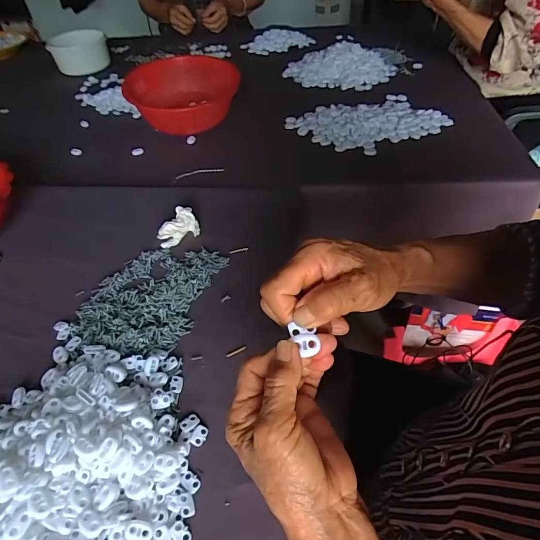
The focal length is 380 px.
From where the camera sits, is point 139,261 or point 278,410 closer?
point 278,410

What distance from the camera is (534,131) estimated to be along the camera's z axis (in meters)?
0.899

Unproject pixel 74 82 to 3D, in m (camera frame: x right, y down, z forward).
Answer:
(-0.532, -0.510, 1.041)

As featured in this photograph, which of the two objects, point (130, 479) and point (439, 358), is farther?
point (439, 358)

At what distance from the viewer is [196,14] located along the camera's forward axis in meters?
1.216

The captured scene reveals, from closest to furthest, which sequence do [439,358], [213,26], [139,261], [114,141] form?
[139,261] → [114,141] → [439,358] → [213,26]

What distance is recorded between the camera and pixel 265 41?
1.159m

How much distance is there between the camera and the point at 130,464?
1.099ft

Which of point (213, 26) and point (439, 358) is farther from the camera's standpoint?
point (213, 26)

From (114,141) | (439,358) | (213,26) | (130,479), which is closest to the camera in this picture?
(130,479)

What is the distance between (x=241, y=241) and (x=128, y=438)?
294 millimetres

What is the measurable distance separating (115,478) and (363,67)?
3.258ft

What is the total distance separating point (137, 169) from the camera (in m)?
0.751

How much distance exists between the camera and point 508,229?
34.4 centimetres

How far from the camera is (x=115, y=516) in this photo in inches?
12.47

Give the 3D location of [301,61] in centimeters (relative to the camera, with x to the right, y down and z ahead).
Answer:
(8.3, -55.2, 101.4)

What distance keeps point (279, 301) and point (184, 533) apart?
219 mm

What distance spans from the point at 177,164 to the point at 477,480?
683 mm

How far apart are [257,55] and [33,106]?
24.82 inches

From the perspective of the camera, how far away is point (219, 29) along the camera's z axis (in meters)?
1.227

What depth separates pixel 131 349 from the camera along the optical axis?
43.1cm

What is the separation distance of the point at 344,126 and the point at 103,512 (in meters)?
0.715

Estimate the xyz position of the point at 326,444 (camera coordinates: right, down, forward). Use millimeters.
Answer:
(35, 110, 242)
